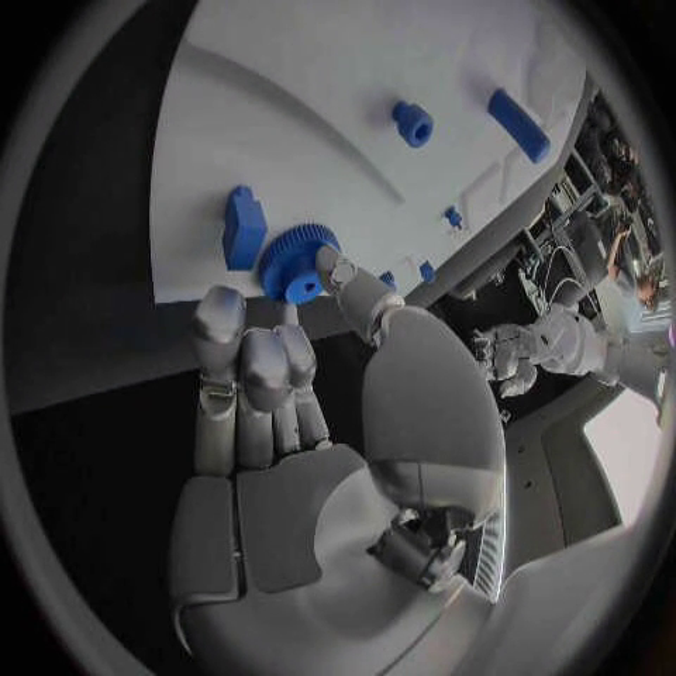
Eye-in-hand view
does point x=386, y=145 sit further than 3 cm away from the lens Yes.
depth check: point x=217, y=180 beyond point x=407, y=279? No.
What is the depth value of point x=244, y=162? Approx. 6.2 cm.
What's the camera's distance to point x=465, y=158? Approx. 10.1 cm.
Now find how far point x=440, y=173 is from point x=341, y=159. Approx. 8.5 cm.
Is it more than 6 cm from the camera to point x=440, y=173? Yes.
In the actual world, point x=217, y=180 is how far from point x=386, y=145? Approx. 7.8 cm.
